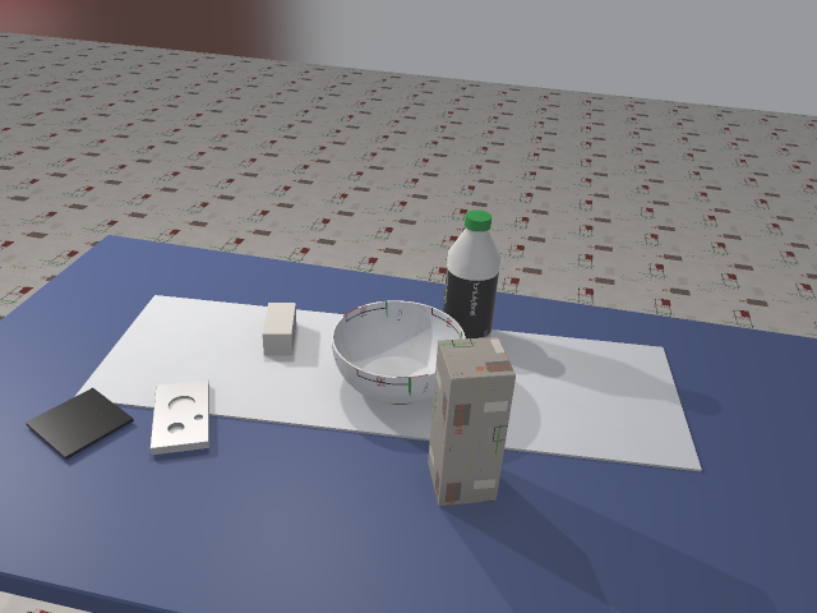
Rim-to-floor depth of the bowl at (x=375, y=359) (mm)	59 mm
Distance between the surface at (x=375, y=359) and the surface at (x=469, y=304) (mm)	126 mm
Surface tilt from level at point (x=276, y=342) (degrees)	90°
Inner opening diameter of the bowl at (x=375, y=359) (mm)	142 mm
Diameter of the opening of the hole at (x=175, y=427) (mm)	16 mm
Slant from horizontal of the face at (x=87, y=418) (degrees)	0°
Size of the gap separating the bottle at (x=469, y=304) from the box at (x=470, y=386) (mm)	180 mm
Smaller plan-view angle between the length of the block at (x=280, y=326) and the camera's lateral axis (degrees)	87°
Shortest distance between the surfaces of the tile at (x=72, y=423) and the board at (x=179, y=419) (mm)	20 mm
